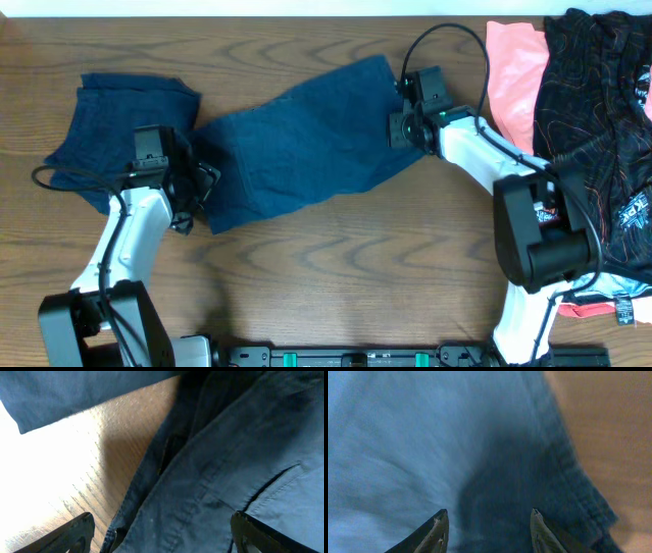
fingertips to the pocket slit at (268,485) (inches): 5
